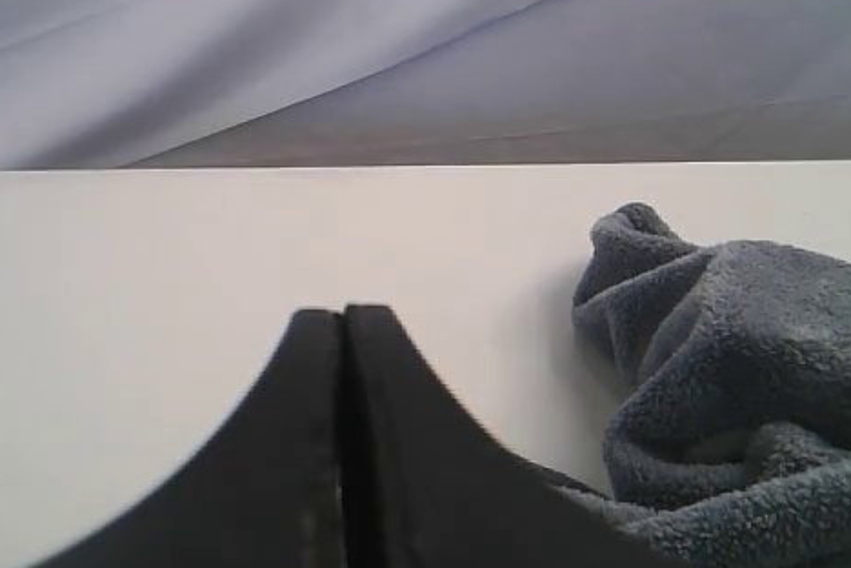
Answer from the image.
Where is the towel at (757,410) left-right relative to the gripper fingers, and how far?
A. left: 144 mm B. right: 144 mm
B.
If the hand keeps moving straight where it points, how far until the fingertips are level with the towel at (757,410)?
A. 347 mm B. 237 mm C. 507 mm D. 162 mm
D.
